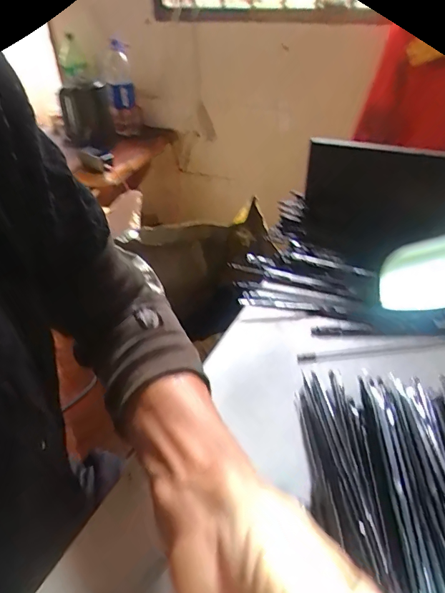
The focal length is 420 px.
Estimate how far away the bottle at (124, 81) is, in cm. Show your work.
Opposite edges: (110, 39), (131, 136)
True size: about 34.1 cm
Apparent size = sqrt((131 - 110)^2 + (136 - 39)^2) = 99 px
Distance from the camera = focal length * true size / apparent size = 420 * 34.1 / 99 = 144.7 cm
